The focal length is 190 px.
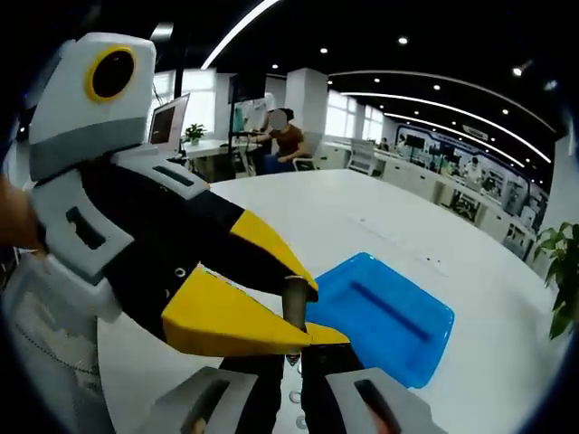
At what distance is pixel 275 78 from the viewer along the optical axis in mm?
3711

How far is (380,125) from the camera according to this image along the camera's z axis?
17.353 ft

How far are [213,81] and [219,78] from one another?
0.524ft

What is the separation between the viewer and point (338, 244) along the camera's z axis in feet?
1.227

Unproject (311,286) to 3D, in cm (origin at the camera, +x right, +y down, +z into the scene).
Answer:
(0.8, 2.4, 7.9)

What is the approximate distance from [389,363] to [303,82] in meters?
4.270

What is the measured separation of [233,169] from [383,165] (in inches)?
82.28

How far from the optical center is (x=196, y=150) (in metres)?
1.835

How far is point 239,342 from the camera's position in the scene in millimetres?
47

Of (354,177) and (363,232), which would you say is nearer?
(363,232)

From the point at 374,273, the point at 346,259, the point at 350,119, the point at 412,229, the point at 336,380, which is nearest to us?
the point at 336,380

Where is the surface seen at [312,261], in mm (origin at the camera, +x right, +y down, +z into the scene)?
(35, 55, 323)

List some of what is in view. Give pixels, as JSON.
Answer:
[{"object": "seated person", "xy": [285, 135]}]

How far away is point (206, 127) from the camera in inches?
143.90

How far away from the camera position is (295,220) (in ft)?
1.480

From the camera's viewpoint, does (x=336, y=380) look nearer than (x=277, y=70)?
Yes

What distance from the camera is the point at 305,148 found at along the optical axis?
2.033 meters

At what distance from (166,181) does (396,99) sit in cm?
600.8
